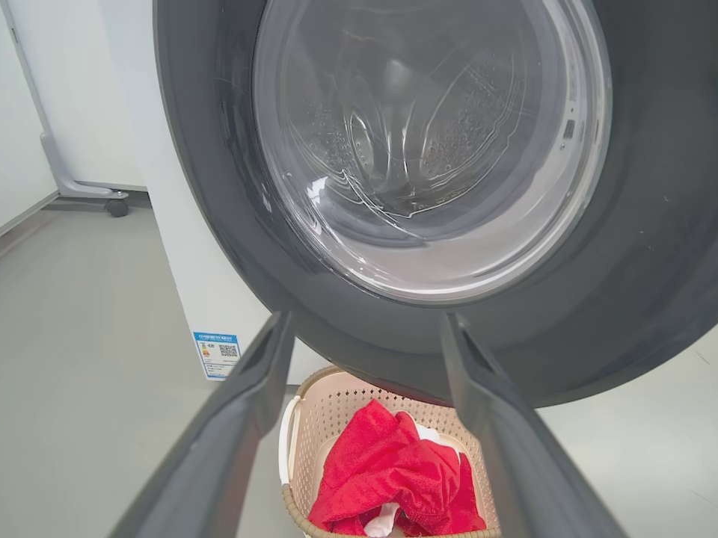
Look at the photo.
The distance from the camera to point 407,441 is 42.6 cm.
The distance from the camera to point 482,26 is 33.8 cm.
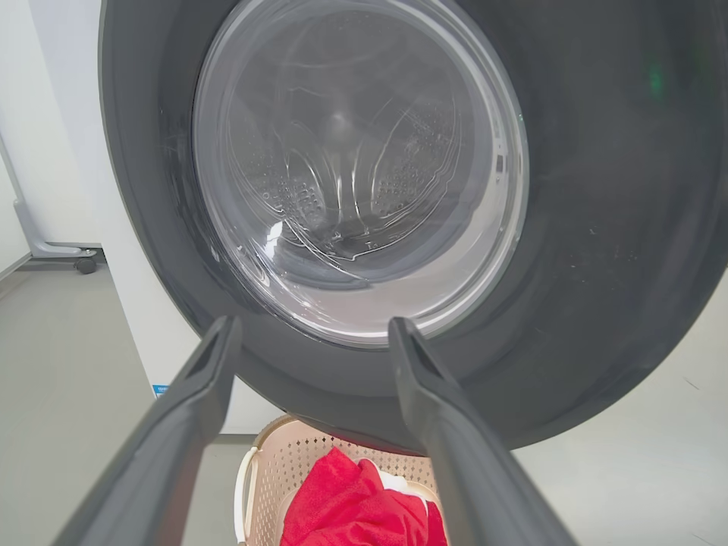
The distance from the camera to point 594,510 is 54.9 cm.
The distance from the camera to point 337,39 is 34.9 cm.
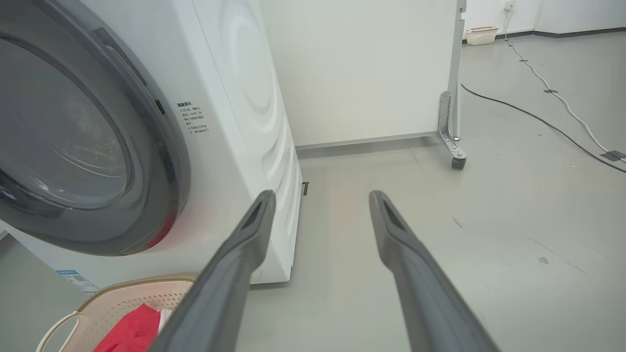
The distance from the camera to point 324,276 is 57.6 cm.
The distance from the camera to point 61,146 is 40.6 cm.
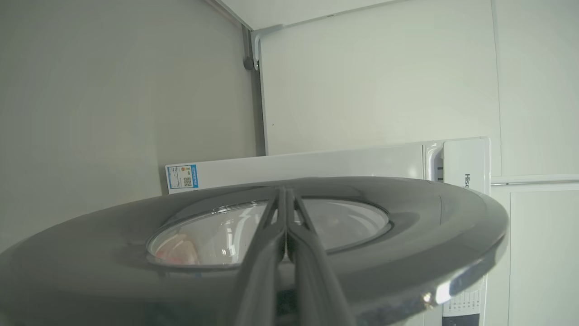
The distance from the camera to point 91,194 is 46.0 cm.
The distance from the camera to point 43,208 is 37.6 cm.
